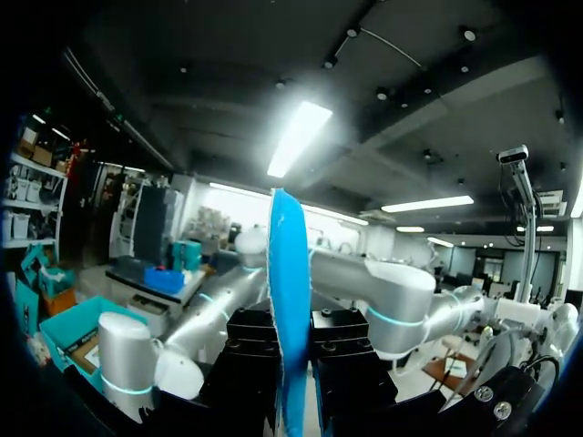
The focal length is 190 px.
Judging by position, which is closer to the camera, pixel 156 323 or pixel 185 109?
pixel 156 323

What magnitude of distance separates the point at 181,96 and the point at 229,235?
332.2 cm

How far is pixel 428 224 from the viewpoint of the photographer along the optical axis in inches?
209.64

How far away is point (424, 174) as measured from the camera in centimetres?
285.7

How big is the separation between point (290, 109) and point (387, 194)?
3054mm

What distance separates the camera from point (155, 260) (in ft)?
4.744

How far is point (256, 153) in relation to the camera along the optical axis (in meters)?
3.854

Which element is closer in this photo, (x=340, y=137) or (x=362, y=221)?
(x=340, y=137)

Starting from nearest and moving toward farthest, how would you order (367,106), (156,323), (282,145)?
1. (156,323)
2. (367,106)
3. (282,145)

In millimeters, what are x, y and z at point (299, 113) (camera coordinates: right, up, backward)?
(24, 1151, -1777)

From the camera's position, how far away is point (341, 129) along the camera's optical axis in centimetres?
261.0

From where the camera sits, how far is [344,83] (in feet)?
5.735

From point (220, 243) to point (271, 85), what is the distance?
11.946 feet

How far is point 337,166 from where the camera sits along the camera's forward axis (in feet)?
10.985

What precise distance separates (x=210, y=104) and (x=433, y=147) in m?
3.486

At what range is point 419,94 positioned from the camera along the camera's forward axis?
130.8cm

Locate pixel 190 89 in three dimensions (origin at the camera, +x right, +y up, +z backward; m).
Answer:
(-1.589, 2.009, -2.034)

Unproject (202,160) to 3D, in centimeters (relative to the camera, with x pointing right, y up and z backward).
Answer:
(-263.4, 176.2, -472.9)

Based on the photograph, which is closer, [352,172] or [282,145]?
[282,145]

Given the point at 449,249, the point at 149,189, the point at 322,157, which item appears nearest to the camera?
the point at 149,189

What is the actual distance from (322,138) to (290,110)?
72.7 cm

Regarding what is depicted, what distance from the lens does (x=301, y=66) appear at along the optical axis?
1631 mm

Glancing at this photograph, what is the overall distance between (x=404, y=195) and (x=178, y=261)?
4.427m
